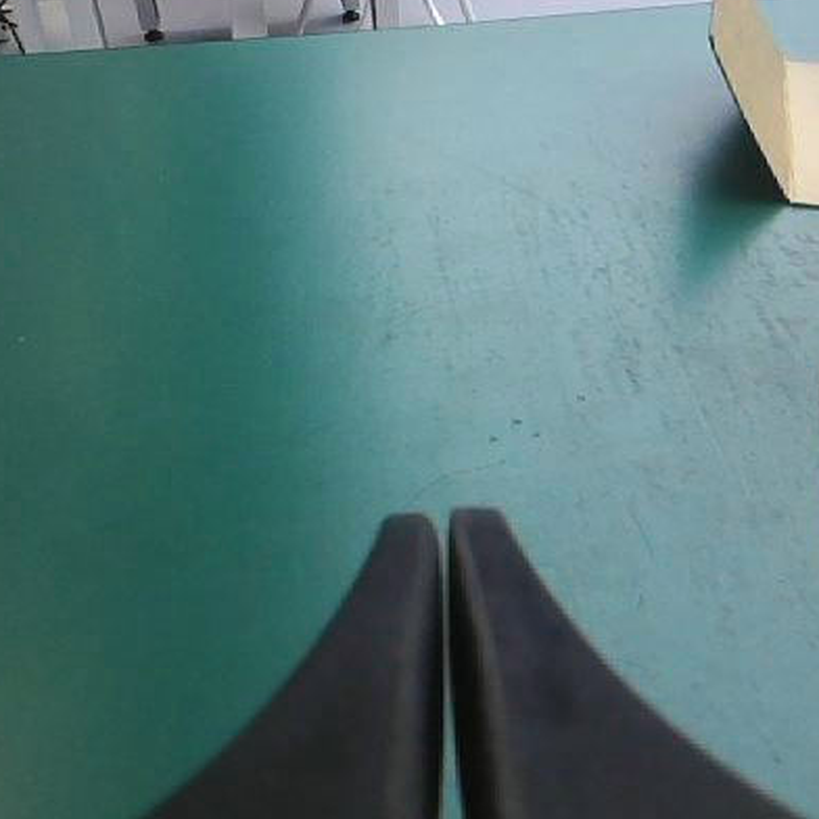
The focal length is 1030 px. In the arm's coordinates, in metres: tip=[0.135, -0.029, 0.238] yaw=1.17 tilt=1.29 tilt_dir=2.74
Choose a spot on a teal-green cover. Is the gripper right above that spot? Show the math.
Teal-green cover: pixel (189, 285)
Spot straight below the gripper: below the picture
Gap right in the picture ≈ -0.115 m
Gap up in the picture ≈ 0.333 m
Picture right, in the arm's axes = (cos(yaw), sin(yaw)) = (cos(1.17), sin(1.17)) = (0.390, 0.921)
Picture up, in the arm's axes = (-sin(yaw), cos(yaw)) = (-0.921, 0.390)
Move = gap right × picture right + gap up × picture up = -0.115 × (0.390, 0.921) + 0.333 × (-0.921, 0.390) = (-0.352, 0.024) m
Target = tip + move = (0.135, -0.029) + (-0.352, 0.024) = (-0.217, -0.005) m
Distance to move = √((-0.352)² + 0.024²) = 0.353 m
Lined up (within 0.02 m)? 0.353 ≥ 0.02, so no
